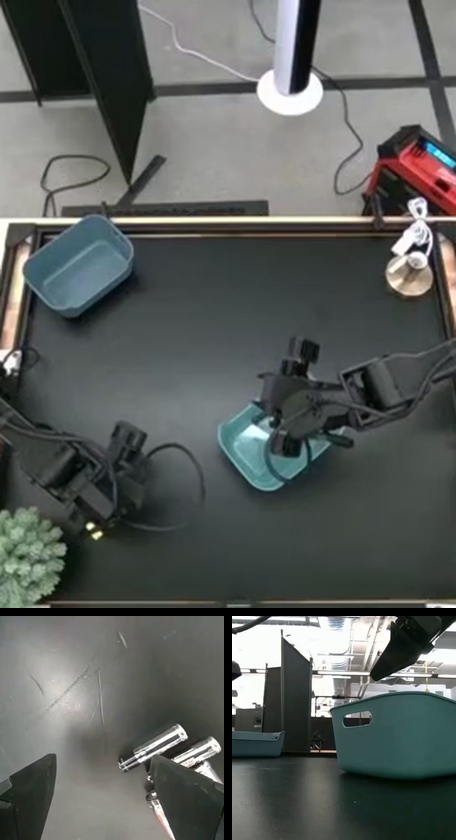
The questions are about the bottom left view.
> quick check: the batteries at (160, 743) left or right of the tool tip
right
